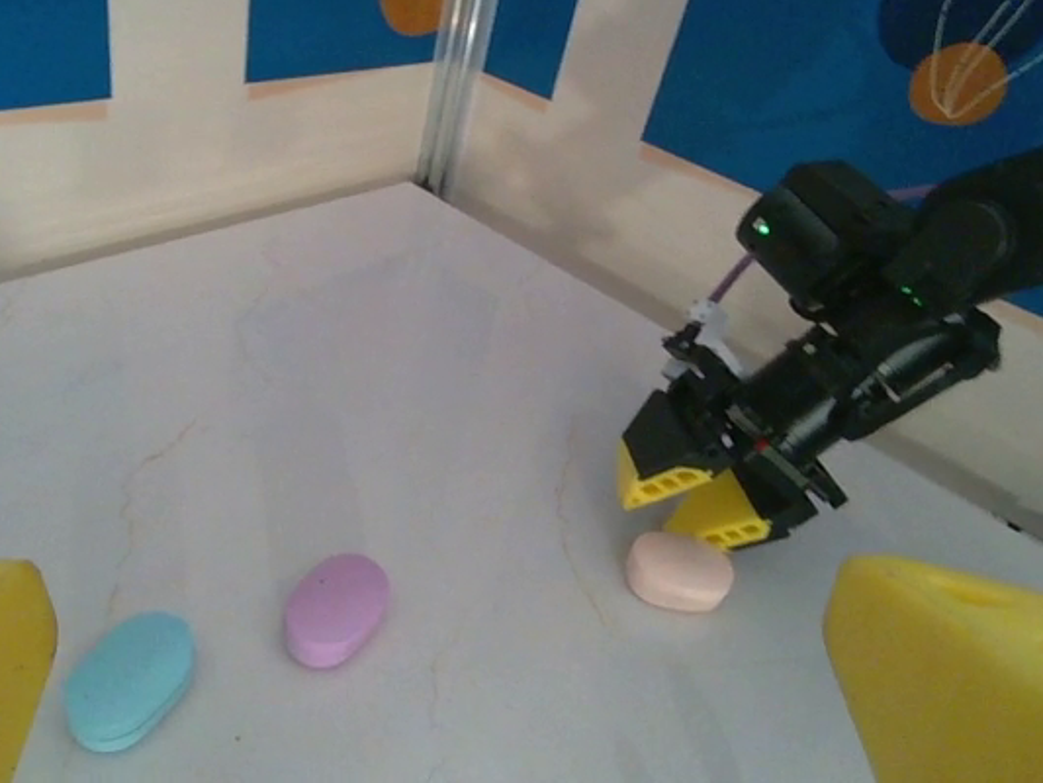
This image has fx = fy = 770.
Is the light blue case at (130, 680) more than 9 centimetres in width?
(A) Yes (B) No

B

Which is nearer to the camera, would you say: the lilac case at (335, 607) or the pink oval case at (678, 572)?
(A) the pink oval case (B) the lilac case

B

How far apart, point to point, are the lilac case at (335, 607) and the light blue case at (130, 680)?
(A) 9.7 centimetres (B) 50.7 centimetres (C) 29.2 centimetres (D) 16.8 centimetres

A

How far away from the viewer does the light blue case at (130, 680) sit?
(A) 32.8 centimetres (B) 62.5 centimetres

A

